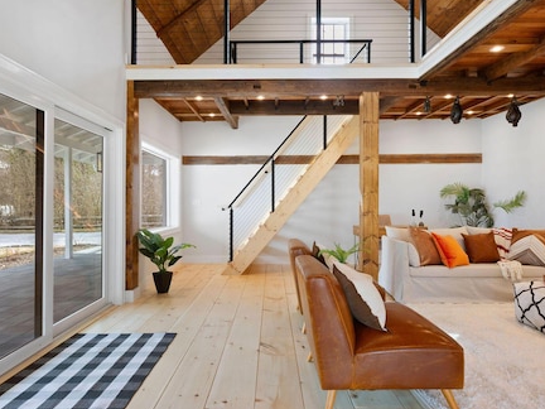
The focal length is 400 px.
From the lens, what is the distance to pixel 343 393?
2579 millimetres

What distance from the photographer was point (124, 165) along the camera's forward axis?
4820 millimetres

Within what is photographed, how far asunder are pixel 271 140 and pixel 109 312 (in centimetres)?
468

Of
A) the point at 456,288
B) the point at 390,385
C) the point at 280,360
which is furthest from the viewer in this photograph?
the point at 456,288

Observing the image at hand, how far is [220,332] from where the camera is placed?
3.75 metres

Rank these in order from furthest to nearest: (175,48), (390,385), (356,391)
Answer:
(175,48) > (356,391) > (390,385)

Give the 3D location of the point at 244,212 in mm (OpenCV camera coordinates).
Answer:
(-555, 159, 7904)

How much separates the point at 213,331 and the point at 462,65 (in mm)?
3987

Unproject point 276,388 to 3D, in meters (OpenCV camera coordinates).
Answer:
(0.03, 1.18, 2.61)

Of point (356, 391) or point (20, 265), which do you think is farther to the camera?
point (20, 265)

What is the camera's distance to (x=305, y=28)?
25.4 ft

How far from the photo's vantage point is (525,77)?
16.4 feet

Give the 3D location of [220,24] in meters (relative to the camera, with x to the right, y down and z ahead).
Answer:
(-0.91, -3.11, 6.97)

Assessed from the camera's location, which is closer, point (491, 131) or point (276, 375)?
point (276, 375)

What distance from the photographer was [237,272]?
6.70m

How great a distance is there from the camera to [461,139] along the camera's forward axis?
26.5ft

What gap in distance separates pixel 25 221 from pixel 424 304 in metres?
4.07

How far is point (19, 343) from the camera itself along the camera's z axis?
3054 millimetres

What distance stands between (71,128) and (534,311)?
4.60 meters

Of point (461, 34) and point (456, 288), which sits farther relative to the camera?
point (456, 288)

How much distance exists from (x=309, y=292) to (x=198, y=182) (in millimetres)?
6158

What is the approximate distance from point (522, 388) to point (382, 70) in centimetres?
373

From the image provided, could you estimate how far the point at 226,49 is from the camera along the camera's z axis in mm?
5121
